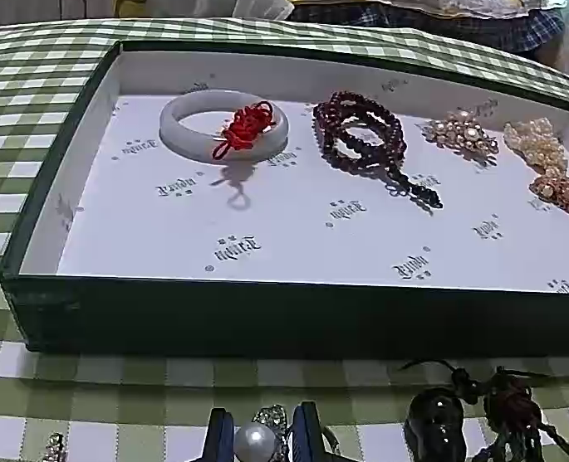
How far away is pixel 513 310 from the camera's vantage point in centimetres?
15.5

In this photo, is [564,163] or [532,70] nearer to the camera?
[564,163]

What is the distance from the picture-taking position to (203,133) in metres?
0.25

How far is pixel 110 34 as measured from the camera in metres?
0.40

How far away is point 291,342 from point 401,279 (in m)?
0.07

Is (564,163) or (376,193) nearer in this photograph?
(376,193)

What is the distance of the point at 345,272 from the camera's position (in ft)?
0.65

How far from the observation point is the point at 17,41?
381 mm

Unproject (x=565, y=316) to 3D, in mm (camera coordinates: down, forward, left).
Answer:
(28, 161, -101)

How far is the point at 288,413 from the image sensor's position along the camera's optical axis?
0.15m

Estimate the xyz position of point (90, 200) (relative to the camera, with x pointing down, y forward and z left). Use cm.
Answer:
(-1.5, 21.2, 8.5)

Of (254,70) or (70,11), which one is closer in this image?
(254,70)

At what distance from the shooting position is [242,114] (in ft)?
0.79

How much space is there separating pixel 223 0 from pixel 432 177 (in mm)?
430

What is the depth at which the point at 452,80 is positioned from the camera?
32.6 cm

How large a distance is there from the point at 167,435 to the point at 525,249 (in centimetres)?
18.9

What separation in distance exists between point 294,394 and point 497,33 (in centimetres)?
129.2

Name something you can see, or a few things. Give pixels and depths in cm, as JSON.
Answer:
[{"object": "pearl brooch", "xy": [256, 444], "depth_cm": 11.2}]
